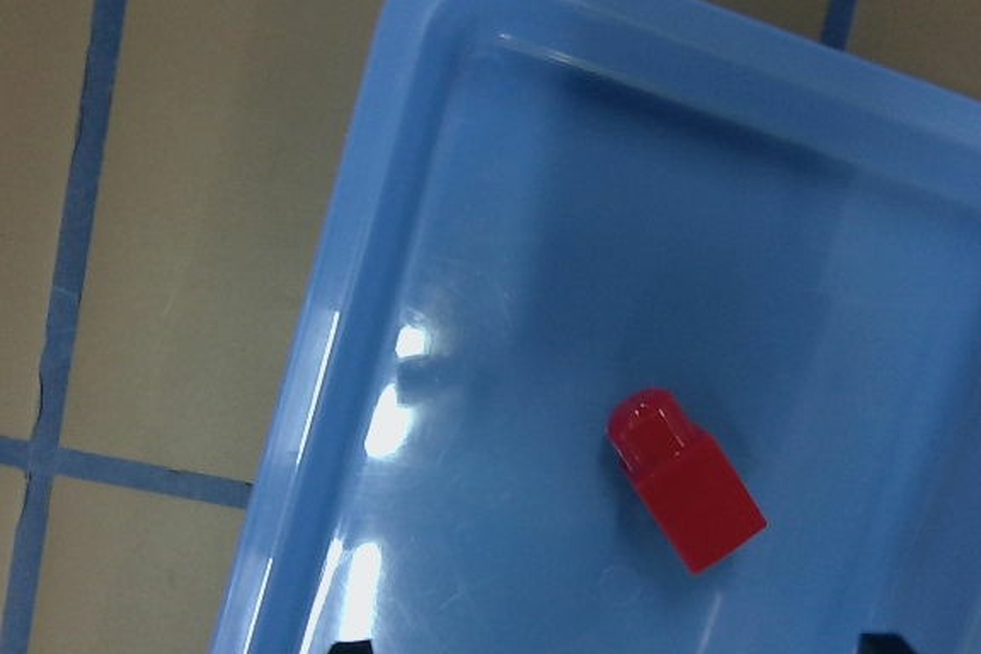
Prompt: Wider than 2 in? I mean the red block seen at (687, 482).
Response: nope

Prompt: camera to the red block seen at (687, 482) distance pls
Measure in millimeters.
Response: 248 mm

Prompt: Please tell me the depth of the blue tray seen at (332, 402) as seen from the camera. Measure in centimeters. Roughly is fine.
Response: 25 cm

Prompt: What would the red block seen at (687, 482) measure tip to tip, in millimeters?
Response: 59 mm

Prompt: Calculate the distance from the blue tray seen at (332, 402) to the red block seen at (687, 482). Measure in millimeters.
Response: 114 mm

